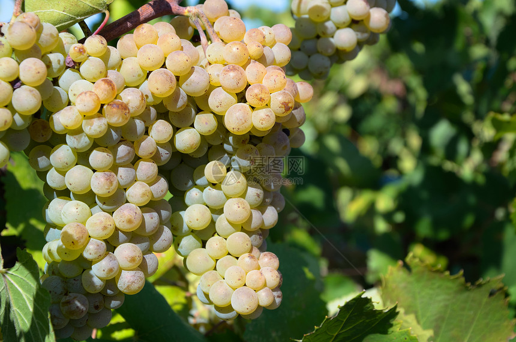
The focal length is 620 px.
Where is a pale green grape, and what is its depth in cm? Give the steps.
Position in the image: (195, 81)
Edge pixels: (180, 86), (209, 76)
Size in pixels = √((209 - 180)² + (86 - 76)²) = 31 px
Real size ≈ 1.4 cm
Distance = focal length × real size / size in pixels = 620 × 1.4 / 31 = 28.0 cm
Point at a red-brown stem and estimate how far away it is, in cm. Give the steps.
Position in the image: (201, 34)
Edge pixels: (195, 18), (205, 54)
Size in pixels = √((205 - 195)² + (54 - 18)²) = 37 px
Real size ≈ 1.8 cm
Distance = focal length × real size / size in pixels = 620 × 1.8 / 37 = 30.2 cm
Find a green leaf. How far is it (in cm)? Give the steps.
Position in the image: (355, 323)
Edge pixels: (303, 336), (397, 314)
Size in pixels = √((397 - 303)² + (336 - 314)²) = 97 px
Real size ≈ 4.9 cm
Distance = focal length × real size / size in pixels = 620 × 4.9 / 97 = 31.3 cm
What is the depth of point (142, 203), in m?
0.28
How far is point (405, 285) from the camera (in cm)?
39.5
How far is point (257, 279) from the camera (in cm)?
29.2
